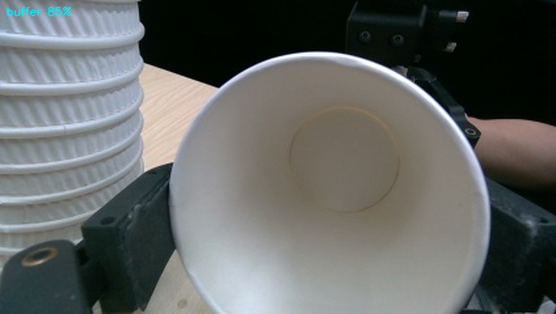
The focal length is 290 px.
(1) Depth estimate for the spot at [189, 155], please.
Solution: 3 inches.
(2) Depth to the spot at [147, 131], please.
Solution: 14 inches.
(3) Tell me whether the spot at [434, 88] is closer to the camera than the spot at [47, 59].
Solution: No.
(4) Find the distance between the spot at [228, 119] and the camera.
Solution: 3 inches.
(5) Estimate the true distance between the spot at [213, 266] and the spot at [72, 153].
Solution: 3 inches.
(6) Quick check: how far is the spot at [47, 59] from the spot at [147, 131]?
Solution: 12 inches.
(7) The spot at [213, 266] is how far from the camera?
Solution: 3 inches.
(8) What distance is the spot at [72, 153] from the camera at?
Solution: 4 inches.
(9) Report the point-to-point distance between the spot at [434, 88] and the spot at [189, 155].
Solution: 6 inches.
